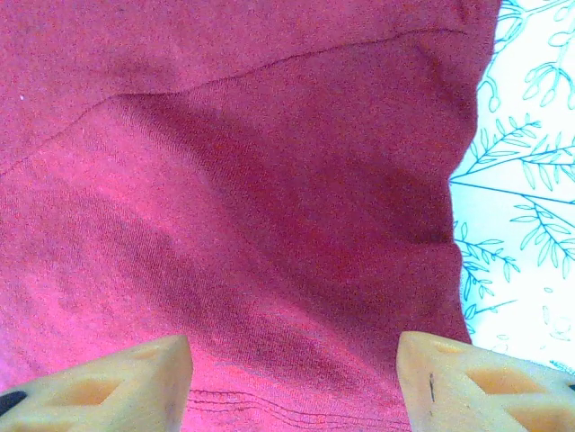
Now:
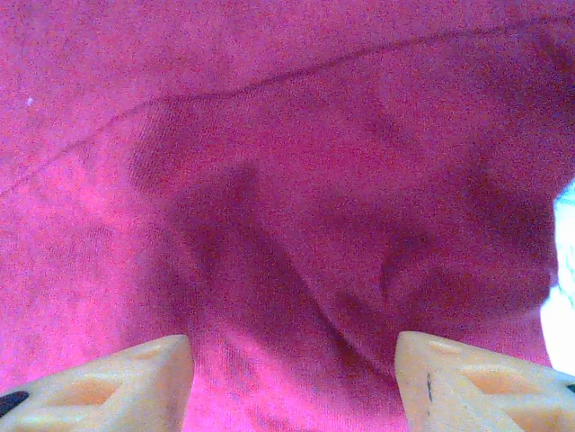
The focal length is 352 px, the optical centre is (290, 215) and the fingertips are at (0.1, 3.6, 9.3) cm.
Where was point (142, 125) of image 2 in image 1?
[108, 118]
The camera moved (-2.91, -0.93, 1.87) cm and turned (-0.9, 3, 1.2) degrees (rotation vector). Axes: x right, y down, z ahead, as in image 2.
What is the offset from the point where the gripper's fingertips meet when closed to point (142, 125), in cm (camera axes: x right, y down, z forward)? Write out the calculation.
Same point in image 1: (108, 118)
Lens distortion: small
Corrected for the turn = (108, 118) rotated by (0.9, -3, -1.2) degrees = (81, 113)
Shift in x = 81 − 142 = -61 px
Pixels from centre = 81 − 290 = -209 px
Depth = (focal length × move right − pixels from centre × move ahead) / shift = (352 × (-2.91) − (-209) × 1.87) / (-61) = (-1024.32 − (-390.83)) / (-61) = -633.49 / (-61) = 10.4 cm
Right of the camera = (x − centre x) × depth / focal length = (142 − 290) × 10.4 / 352 = -4.4 cm
Down from the camera = (y − centre y) × depth / focal length = (125 − 215) × 10.4 / 352 = -2.7 cm
From the fingertips = (right, down, depth) − fingertips = (-4.4, -2.7, 10.4) − (0.1, 3.6, 9.3) = (-4.5, -6.3, 1.1) cm
Between the fingers? no
